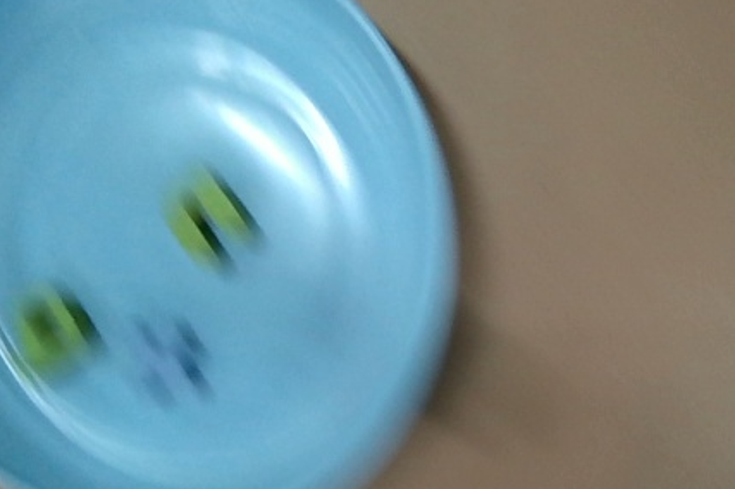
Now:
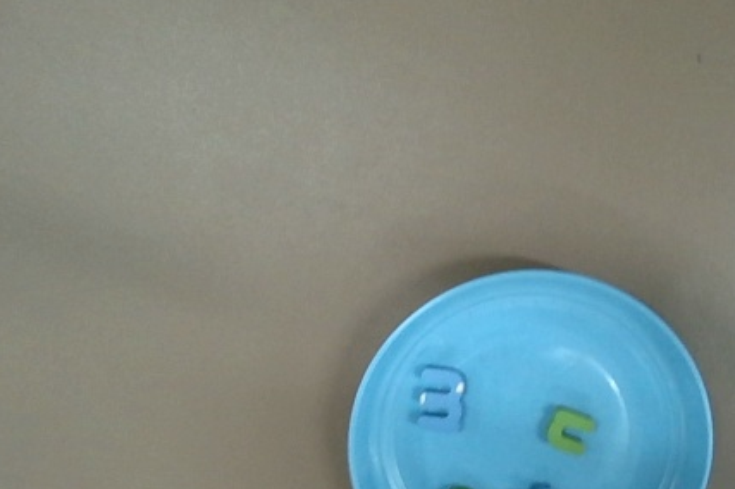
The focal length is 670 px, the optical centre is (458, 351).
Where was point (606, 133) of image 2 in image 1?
out of view
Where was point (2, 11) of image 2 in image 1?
out of view
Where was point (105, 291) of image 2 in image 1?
out of view
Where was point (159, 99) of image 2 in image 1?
out of view
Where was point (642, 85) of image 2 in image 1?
out of view
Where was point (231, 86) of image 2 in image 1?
out of view
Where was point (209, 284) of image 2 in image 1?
out of view
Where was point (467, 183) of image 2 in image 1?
out of view
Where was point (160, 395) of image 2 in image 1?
out of view
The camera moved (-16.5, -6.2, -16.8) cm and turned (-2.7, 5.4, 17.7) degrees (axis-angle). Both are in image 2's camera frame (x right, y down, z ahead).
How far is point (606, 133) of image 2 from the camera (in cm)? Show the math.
In image 1: out of view, so can't triangulate
Estimated depth ≈ 35.8 cm
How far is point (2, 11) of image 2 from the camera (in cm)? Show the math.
In image 1: out of view, so can't triangulate
Estimated depth ≈ 34.2 cm
